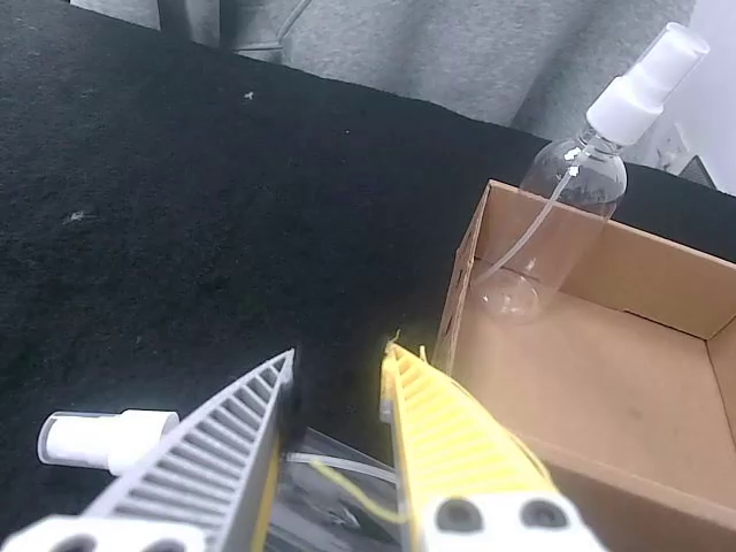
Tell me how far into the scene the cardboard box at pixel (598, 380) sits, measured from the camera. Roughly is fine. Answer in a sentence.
In this image, the depth of the cardboard box at pixel (598, 380) is roughly 27 centimeters.
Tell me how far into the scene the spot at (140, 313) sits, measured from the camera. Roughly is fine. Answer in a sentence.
In this image, the depth of the spot at (140, 313) is roughly 26 centimeters.
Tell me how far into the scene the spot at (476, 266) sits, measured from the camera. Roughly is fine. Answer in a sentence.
In this image, the depth of the spot at (476, 266) is roughly 30 centimeters.
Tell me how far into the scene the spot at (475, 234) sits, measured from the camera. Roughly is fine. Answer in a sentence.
In this image, the depth of the spot at (475, 234) is roughly 27 centimeters.
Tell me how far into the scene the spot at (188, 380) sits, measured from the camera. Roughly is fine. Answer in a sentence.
In this image, the depth of the spot at (188, 380) is roughly 24 centimeters.
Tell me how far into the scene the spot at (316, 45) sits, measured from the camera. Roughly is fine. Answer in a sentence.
In this image, the depth of the spot at (316, 45) is roughly 55 centimeters.
